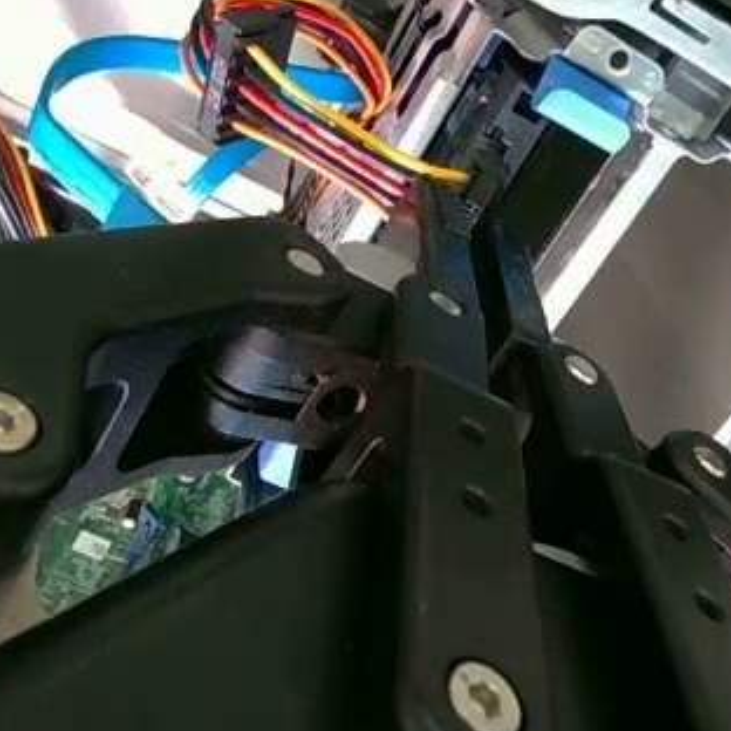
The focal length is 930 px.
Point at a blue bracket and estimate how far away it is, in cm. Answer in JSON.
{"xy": [591, 108], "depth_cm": 15.1}
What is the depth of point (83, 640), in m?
0.065
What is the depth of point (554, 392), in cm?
12.1
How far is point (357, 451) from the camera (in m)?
0.105
